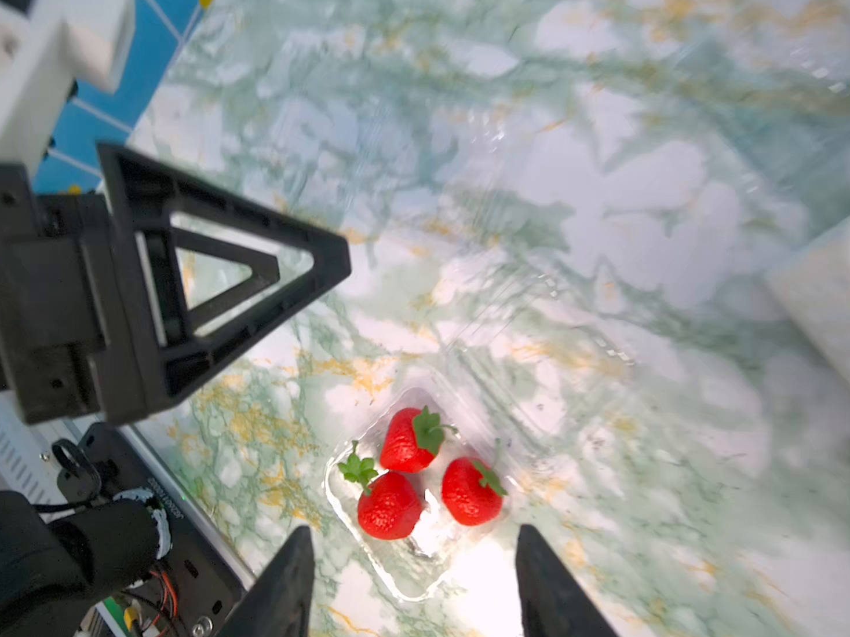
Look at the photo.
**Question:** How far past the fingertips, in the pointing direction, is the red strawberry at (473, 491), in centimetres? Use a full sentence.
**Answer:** The axial distance from the jaws to the red strawberry at (473, 491) is 10.7 cm.

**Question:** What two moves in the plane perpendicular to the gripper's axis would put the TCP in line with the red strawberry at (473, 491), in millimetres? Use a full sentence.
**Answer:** It's 41 mm right and 101 mm down in the gripper's frame.

